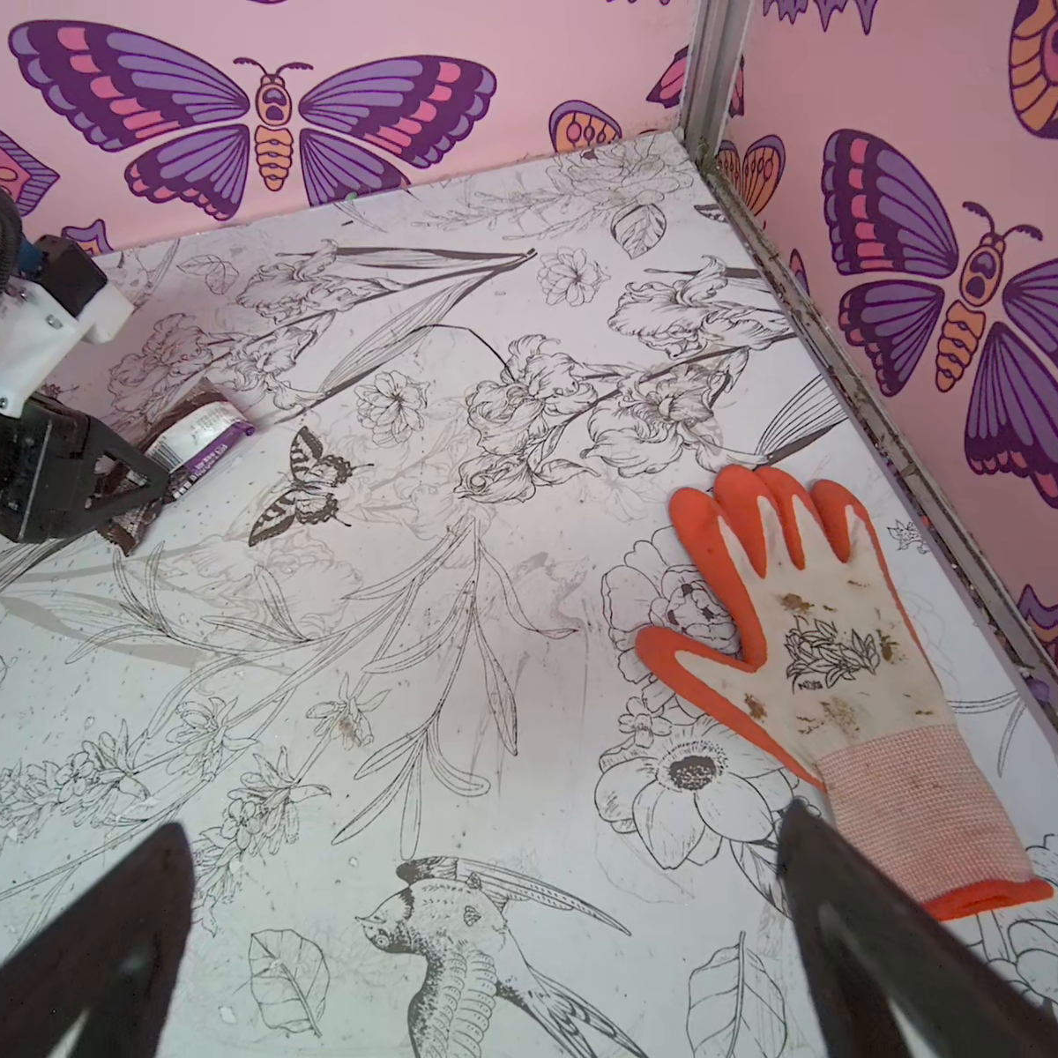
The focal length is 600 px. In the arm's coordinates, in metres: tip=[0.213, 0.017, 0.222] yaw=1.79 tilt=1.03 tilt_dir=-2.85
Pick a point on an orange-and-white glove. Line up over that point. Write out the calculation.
Orange-and-white glove: at (831, 696)
Where the gripper would land: (539, 893)
Gap right in the picture ≈ 0.148 m
Gap up in the picture ≈ 0.076 m
Picture right, in the arm's axes = (cos(yaw), sin(yaw)) = (cos(1.79), sin(1.79)) = (-0.217, 0.976)
Picture up, in the arm's axes = (-sin(yaw), cos(yaw)) = (-0.976, -0.217)
Move = gap right × picture right + gap up × picture up = 0.148 × (-0.217, 0.976) + 0.076 × (-0.976, -0.217) = (-0.106, 0.128) m
Target = tip + move = (0.213, 0.017) + (-0.106, 0.128) = (0.107, 0.145) m
Length of the move = √((-0.106)² + 0.128²) = 0.166 m
Lined up before the move (within 0.02 m)? 0.166 ≥ 0.02, so no
